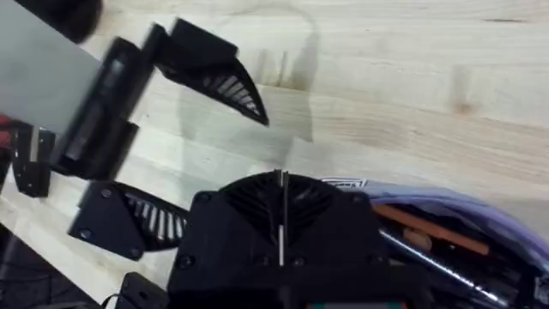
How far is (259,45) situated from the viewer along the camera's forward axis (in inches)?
16.06

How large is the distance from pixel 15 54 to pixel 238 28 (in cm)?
29.9

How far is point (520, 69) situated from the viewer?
27.0 centimetres

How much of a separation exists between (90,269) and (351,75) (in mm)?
477

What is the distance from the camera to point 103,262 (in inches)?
18.60

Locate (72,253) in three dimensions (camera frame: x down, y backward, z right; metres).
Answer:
(0.169, -0.511, -0.336)

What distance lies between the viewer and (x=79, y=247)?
1.658 ft

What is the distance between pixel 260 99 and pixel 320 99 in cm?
10.5

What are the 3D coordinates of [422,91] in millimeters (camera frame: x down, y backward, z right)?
(-57, -304, 140)

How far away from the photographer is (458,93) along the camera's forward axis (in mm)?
290

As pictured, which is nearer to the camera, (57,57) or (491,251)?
(57,57)

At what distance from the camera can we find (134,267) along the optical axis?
0.441 m

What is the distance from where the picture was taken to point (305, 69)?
370mm

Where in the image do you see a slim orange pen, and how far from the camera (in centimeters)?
(430,231), 24.7 centimeters

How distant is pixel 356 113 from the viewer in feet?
1.087

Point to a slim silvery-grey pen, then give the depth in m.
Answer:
[453, 273], 0.237 m

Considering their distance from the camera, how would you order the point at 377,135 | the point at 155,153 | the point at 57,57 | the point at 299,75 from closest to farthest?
1. the point at 57,57
2. the point at 377,135
3. the point at 299,75
4. the point at 155,153

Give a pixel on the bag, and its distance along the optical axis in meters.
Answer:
(480, 225), 0.229 meters

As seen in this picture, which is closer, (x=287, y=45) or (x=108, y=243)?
(x=108, y=243)

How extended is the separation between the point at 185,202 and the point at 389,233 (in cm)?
26.7
